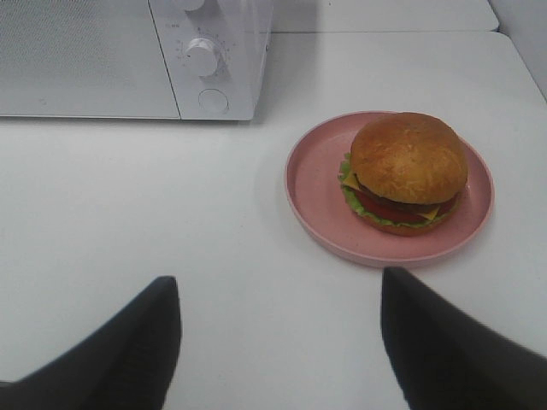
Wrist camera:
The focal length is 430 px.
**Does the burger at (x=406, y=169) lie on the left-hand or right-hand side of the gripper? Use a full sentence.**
With the gripper as reference, the burger at (x=406, y=169) sits to the right.

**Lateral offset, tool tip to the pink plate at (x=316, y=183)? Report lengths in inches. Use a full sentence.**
The TCP must translate sideways to align with the pink plate at (x=316, y=183), by 2.1 in to the right.

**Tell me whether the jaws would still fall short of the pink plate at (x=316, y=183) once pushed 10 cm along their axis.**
yes

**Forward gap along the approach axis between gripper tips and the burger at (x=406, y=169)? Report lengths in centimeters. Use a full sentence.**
Along where the gripper points, the separation between its tips and the burger at (x=406, y=169) is 24.1 cm.

